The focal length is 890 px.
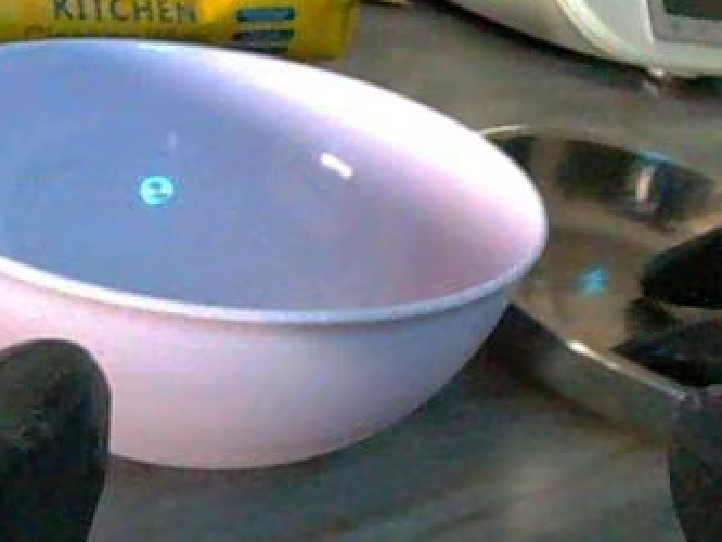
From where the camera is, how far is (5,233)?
0.656 ft

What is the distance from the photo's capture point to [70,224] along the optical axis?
8.60 inches

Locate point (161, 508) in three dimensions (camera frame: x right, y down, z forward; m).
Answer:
(-0.041, 0.048, 0.174)

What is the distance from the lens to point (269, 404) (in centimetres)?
14.6

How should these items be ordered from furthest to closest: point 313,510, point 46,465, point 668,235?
point 668,235
point 313,510
point 46,465

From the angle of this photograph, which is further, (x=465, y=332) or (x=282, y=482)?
(x=282, y=482)

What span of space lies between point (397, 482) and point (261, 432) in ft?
0.182

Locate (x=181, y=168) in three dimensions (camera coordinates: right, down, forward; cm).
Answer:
(-5.0, -2.8, 24.4)

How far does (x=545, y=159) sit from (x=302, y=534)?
0.187 m

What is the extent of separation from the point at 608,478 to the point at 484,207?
0.073m

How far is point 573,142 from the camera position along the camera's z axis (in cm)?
32.3

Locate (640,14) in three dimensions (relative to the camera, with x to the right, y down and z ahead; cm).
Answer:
(17.4, -15.9, 56.7)

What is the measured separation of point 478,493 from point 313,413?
6.5 centimetres

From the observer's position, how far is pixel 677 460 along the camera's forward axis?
100 millimetres

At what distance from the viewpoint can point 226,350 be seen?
0.134 metres

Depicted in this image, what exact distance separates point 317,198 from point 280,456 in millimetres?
101

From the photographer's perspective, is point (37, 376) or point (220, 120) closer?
point (37, 376)

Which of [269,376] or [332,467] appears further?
[332,467]

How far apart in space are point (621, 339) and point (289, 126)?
11.6cm

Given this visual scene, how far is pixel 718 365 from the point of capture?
22.7 centimetres

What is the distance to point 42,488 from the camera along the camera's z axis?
0.252ft

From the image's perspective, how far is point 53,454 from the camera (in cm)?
7.9

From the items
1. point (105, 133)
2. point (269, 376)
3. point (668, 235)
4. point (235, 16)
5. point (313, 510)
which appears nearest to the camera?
point (269, 376)
